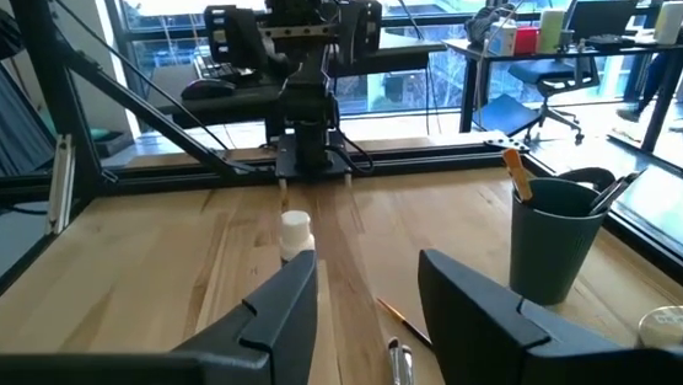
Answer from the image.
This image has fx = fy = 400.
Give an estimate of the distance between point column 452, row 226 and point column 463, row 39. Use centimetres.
Somewhere around 249.1 cm.
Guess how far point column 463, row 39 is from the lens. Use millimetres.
Point column 463, row 39 sits about 2677 mm away.
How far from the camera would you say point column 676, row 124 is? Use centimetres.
I'd say 322.5 cm.
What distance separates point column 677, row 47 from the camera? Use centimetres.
It's 223.8 cm away.
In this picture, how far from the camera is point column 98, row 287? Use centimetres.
About 43.8 cm from the camera.
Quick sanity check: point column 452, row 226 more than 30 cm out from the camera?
yes
